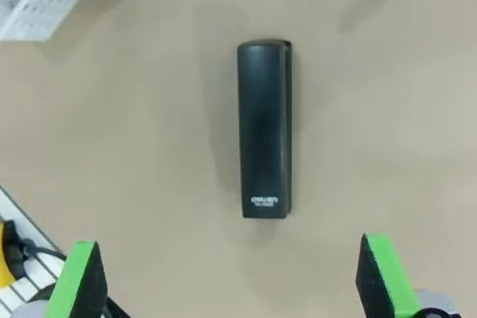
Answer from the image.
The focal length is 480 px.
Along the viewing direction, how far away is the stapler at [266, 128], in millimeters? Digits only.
287
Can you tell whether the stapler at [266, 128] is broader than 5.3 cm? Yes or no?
no
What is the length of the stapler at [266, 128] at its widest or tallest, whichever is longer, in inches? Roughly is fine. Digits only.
4
